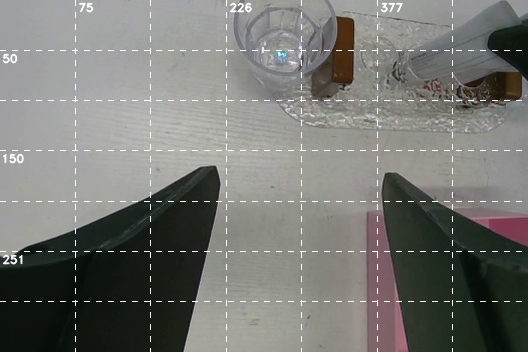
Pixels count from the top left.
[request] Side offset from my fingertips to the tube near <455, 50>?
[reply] 0.114 m to the right
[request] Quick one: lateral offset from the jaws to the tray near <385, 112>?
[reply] 0.081 m to the right
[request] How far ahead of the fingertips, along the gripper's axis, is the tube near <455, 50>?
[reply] 0.164 m
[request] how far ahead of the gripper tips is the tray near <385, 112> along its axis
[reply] 0.208 m
